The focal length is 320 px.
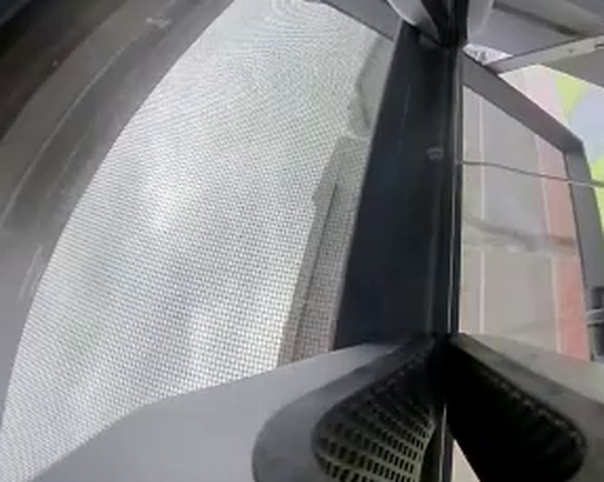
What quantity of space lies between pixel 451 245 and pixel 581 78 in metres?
0.61

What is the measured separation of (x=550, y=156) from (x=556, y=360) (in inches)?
24.51

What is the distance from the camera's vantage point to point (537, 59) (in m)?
0.39

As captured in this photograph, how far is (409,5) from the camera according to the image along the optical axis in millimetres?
137

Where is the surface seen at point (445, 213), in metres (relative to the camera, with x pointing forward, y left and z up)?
(0.118, -0.056, 0.010)

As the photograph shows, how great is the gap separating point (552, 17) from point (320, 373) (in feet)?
1.91

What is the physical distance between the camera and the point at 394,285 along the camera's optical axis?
0.379 ft

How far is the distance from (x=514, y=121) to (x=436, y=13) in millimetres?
496

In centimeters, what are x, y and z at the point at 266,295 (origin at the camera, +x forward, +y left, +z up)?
(31.0, 3.3, -5.0)

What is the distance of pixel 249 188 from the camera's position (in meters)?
0.34

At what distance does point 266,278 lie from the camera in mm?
314

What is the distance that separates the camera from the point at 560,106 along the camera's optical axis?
46.2cm

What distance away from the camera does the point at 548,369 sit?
0.06m

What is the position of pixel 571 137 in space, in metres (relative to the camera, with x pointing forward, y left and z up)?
(0.482, -0.557, 0.211)

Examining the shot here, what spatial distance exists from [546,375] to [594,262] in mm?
562

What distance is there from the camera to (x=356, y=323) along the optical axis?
114 millimetres

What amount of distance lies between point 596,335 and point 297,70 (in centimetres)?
62.4

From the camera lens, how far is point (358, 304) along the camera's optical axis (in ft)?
0.38
